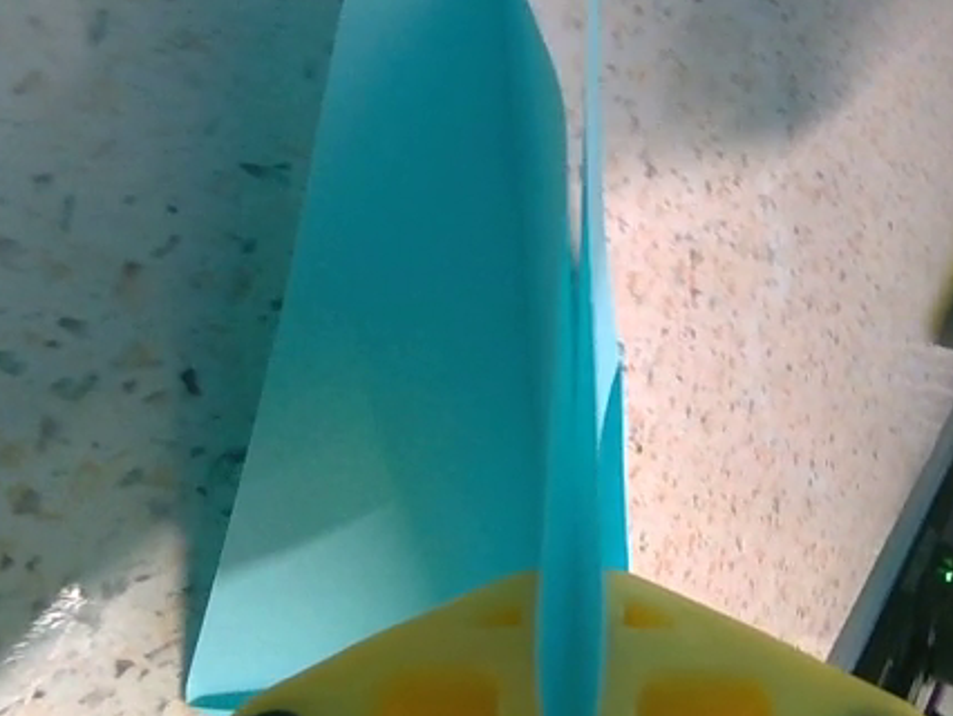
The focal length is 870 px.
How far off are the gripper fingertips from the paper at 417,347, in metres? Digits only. 0.046
